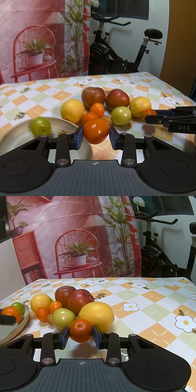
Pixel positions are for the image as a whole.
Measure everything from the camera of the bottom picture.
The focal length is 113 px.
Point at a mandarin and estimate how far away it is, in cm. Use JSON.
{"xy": [81, 330], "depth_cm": 13.4}
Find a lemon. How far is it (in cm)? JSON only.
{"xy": [96, 315], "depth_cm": 17.8}
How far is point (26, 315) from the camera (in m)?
0.262
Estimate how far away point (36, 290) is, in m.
0.522
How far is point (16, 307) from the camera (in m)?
0.290
